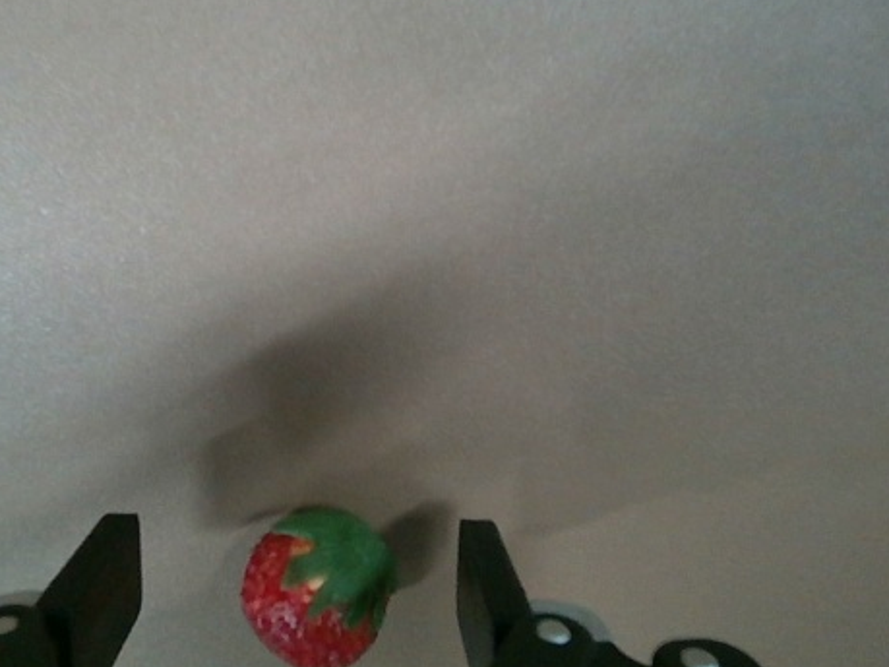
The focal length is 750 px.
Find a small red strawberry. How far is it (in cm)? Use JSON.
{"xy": [320, 576], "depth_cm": 14.7}
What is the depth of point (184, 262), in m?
0.157
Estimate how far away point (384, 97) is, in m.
0.148
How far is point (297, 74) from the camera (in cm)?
14.8
